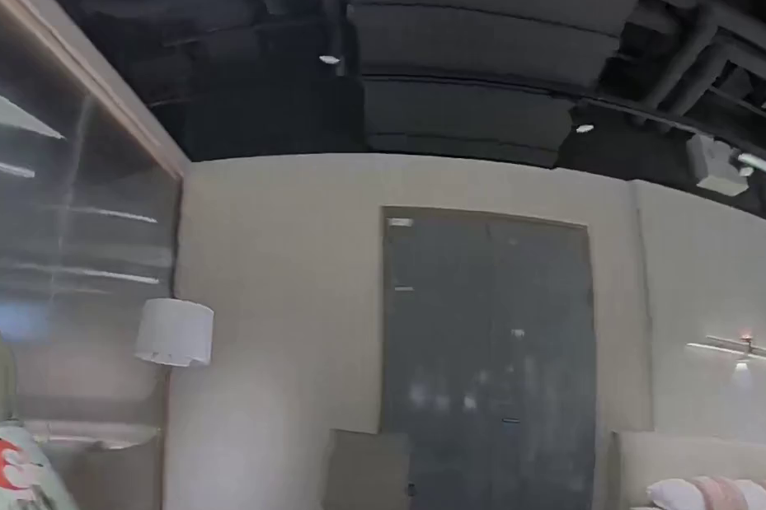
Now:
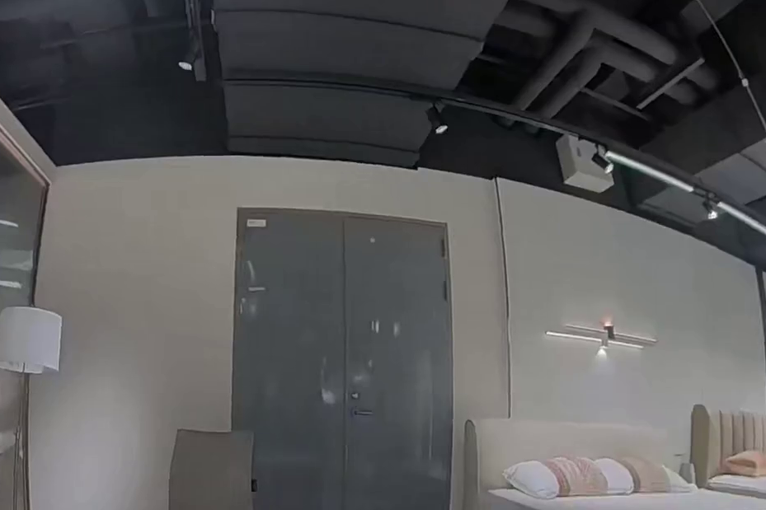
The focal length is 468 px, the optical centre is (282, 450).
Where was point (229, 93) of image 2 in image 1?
[368, 89]
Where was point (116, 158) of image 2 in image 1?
[254, 156]
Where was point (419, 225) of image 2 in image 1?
[561, 227]
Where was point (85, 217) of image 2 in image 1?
[225, 214]
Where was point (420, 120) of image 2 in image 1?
[561, 119]
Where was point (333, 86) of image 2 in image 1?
[475, 84]
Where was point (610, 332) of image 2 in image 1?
[749, 345]
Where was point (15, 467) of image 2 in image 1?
[155, 460]
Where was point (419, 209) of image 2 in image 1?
[560, 211]
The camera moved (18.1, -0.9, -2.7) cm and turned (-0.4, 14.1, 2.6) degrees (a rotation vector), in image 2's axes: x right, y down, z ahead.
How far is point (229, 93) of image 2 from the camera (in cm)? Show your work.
Same point in image 1: (368, 89)
Lens distortion: too large to triangulate
Depth ≈ 218.1 cm
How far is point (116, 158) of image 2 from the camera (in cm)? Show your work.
Same point in image 1: (254, 156)
Lens distortion: too large to triangulate
Depth ≈ 276.9 cm
